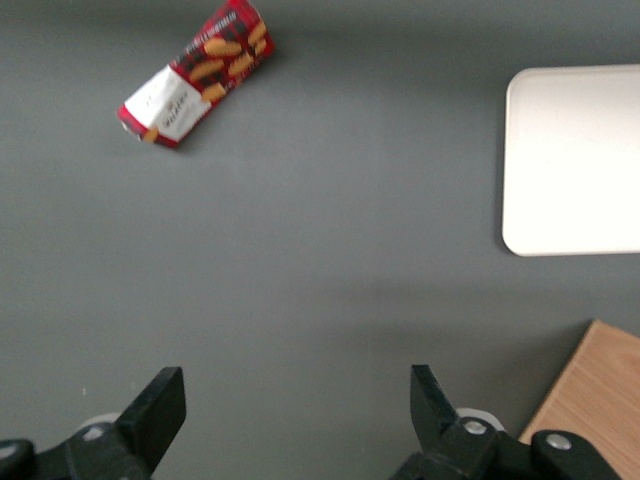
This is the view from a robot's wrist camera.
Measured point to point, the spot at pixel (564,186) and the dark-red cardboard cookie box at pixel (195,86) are fifty-four centimetres apart.
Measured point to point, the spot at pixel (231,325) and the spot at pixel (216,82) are thirty-six centimetres apart.
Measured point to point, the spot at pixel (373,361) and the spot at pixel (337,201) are twenty-six centimetres apart.
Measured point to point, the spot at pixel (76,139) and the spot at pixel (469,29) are sixty centimetres apart.
